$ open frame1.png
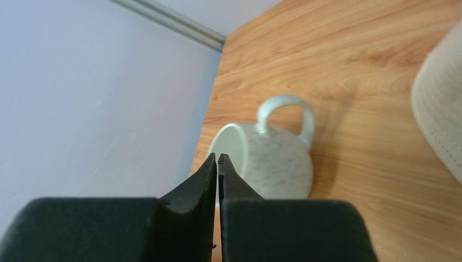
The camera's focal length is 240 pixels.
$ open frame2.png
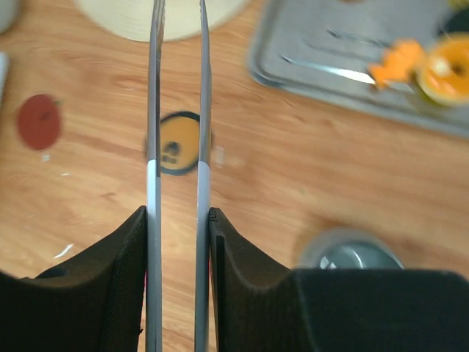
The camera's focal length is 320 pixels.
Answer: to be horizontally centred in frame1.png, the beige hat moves left.
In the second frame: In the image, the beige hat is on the left.
